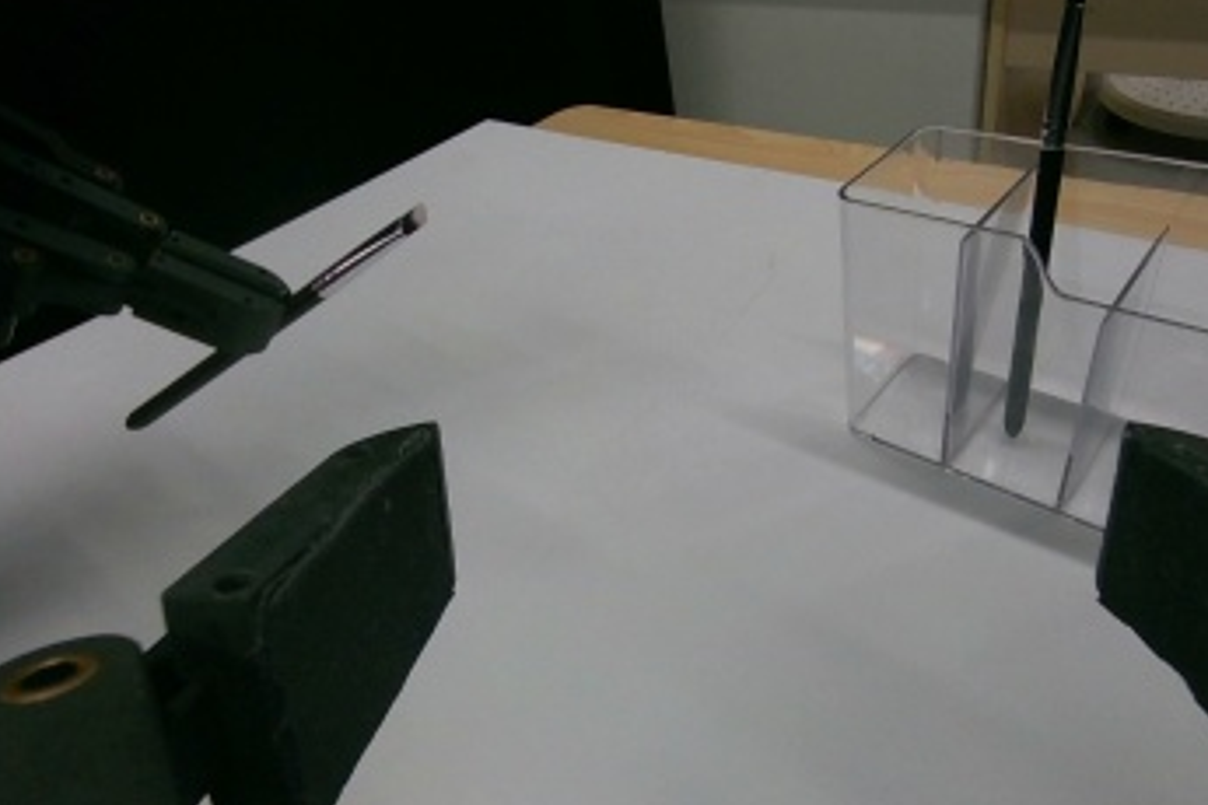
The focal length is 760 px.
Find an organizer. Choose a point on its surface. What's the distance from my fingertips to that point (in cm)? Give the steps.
Where the fingertips would meet: at (765, 453), depth ≈ 11.2 cm
Organizer: at (1188, 267), depth ≈ 23.4 cm
Forward = object depth - fingertip depth = 23.4 - 11.2 = 12.2 cm
Right of the fingertips ≈ 14.0 cm
Down from the fingertips ≈ -5.0 cm
Total distance = √(forward² + right² + down²) = √(12.2² + 14.0² + (-5.0)²) = 19.2 cm
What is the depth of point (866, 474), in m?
0.283
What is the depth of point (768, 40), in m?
1.589
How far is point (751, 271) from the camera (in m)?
0.401
